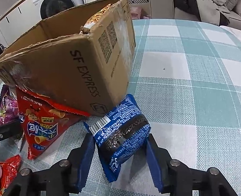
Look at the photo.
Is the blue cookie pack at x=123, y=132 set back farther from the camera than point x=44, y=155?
No
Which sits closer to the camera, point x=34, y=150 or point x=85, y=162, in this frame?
Point x=85, y=162
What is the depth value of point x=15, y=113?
About 157 mm
